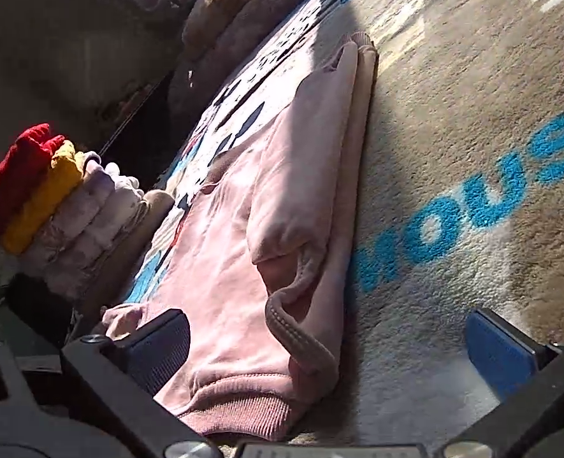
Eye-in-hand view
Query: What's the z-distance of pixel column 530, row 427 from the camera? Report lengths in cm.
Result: 5.9 cm
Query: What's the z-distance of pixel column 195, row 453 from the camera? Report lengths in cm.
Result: 5.9 cm
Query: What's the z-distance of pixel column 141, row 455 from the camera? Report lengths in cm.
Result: 6.2 cm
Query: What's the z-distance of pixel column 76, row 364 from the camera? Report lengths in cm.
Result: 8.1 cm
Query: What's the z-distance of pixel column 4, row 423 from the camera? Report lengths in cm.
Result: 5.7 cm
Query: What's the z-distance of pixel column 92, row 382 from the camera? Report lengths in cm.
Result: 7.6 cm
